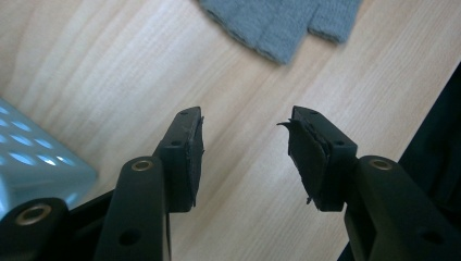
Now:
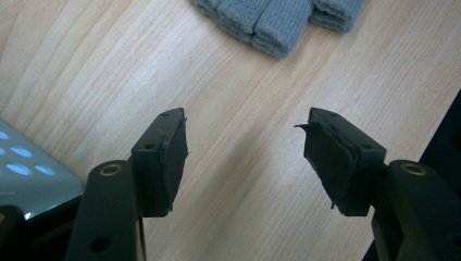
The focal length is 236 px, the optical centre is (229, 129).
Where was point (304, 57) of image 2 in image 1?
[303, 64]
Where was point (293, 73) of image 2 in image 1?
[291, 78]
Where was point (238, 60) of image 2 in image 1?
[243, 64]
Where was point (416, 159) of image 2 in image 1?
[396, 160]
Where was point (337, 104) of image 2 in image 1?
[330, 109]
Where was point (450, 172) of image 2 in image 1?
[424, 171]
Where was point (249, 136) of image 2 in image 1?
[250, 135]
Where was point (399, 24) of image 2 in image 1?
[388, 37]
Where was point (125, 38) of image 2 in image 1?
[137, 38]
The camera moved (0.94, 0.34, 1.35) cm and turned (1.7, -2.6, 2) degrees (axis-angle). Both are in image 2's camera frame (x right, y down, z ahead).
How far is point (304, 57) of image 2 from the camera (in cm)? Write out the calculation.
Same point in image 1: (303, 64)
Lens distortion: small
With the camera's turn undone = (303, 64) rotated by (-1.7, 2.6, -2) degrees = (312, 68)
Shift in y = 68 - 57 = 11 px
Pixels from centre = 68 - 129 = -61 px
Depth = (focal length × move down - pixels from centre × move ahead) / shift = (236 × 0.34 - (-61) × 1.35) / 11 = (80.24 - (-82.35)) / 11 = 162.59 / 11 = 14.8 cm
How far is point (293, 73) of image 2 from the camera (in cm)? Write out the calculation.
Same point in image 1: (291, 78)
Lens distortion: small
With the camera's turn undone = (291, 78) rotated by (-1.7, 2.6, -2) degrees = (300, 82)
Shift in y = 82 - 73 = 9 px, too small to triangulate
Estimated depth ≈ 14.9 cm
